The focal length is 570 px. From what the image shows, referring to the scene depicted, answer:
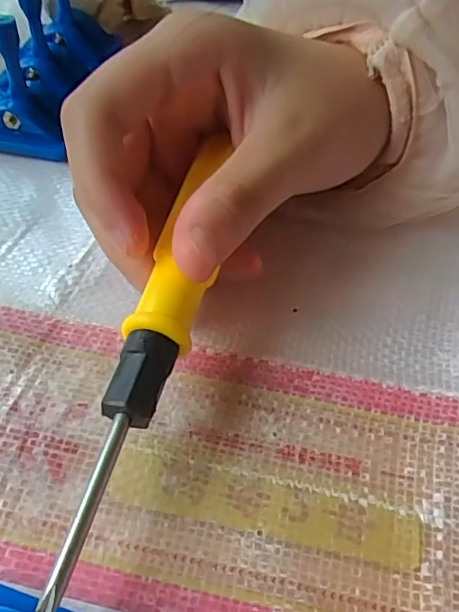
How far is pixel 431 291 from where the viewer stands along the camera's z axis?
192 mm

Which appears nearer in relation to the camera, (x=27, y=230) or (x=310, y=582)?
(x=310, y=582)

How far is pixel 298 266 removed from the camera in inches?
7.87

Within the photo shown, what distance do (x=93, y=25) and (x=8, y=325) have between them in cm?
18.8

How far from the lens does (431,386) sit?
0.16m

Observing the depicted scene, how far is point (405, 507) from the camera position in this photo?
138 millimetres

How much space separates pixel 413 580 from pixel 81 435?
8.5 cm

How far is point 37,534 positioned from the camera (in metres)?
0.13

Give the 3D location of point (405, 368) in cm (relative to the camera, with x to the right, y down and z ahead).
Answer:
(5.1, 1.8, 16.9)

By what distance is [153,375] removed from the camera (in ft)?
0.44

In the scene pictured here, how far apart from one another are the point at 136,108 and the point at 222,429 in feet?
0.29

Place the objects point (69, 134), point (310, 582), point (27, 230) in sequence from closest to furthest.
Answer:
point (310, 582) → point (69, 134) → point (27, 230)

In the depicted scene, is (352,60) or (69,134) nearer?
(69,134)

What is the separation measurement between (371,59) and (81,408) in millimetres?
133

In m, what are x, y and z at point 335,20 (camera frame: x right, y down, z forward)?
(0.033, -0.088, 0.185)

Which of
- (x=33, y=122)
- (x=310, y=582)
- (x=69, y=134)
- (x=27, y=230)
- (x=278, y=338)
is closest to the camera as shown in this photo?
(x=310, y=582)

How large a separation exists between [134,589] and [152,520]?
0.051 feet

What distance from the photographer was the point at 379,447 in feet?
0.49

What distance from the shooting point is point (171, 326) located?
0.14m

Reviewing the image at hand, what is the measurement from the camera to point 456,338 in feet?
0.58

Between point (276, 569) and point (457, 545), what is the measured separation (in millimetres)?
43

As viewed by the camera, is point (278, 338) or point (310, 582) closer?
point (310, 582)

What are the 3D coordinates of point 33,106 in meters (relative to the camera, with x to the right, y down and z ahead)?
(-0.078, -0.079, 0.228)
